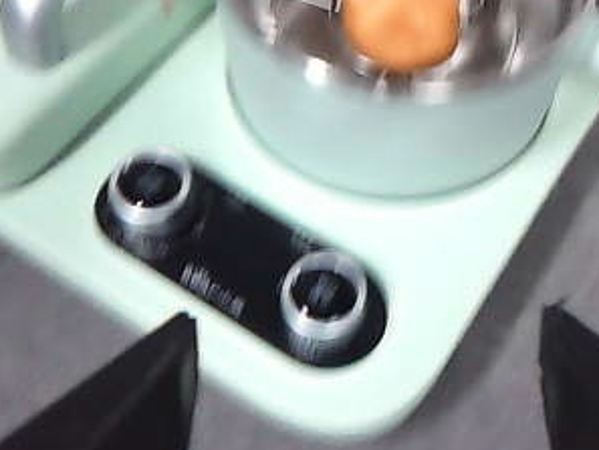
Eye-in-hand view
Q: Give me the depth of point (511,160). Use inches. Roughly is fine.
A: 16 inches
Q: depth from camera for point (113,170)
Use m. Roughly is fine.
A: 0.38 meters
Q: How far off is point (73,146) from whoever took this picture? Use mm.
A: 405 millimeters
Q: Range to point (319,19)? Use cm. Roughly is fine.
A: 39 centimeters
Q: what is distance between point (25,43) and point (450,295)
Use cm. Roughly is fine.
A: 20 centimeters
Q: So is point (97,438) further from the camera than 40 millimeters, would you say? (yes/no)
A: Yes
